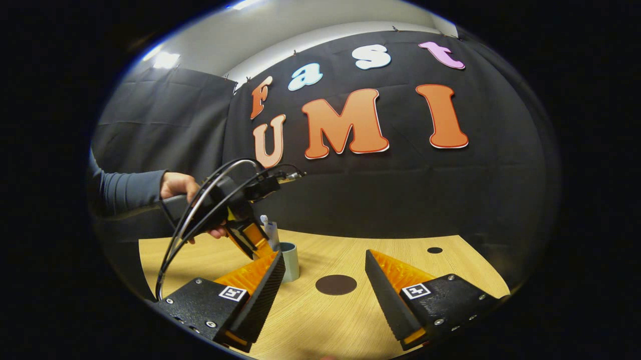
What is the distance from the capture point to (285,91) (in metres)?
0.74

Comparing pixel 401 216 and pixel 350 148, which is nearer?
pixel 401 216

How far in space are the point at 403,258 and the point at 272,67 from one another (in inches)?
54.47

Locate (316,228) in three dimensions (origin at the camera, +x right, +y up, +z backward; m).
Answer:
(-0.029, -0.230, -0.714)

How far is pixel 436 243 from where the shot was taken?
1.361 ft

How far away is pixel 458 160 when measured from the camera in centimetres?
38.9

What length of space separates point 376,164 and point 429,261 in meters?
0.41

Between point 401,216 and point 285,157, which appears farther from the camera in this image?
point 285,157

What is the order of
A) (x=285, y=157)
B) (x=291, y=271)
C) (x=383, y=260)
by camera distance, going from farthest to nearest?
(x=285, y=157), (x=291, y=271), (x=383, y=260)

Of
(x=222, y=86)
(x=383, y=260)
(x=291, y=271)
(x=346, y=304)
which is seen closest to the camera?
(x=383, y=260)

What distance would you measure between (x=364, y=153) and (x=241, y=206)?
0.48m

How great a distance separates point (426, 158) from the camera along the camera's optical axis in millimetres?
452

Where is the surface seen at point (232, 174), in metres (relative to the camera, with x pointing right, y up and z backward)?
(-0.659, 0.080, -1.033)

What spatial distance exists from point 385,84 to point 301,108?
409 millimetres

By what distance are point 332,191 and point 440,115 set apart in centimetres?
54.5

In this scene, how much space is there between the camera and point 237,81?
1042mm

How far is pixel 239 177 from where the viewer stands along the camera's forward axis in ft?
3.29

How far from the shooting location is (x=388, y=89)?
0.47m

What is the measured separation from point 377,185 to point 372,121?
0.27 m

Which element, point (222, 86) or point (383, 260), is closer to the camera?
point (383, 260)

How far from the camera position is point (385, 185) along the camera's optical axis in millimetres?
542

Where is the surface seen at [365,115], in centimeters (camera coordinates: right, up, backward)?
(15.9, 29.1, -53.2)

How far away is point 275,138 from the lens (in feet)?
2.60
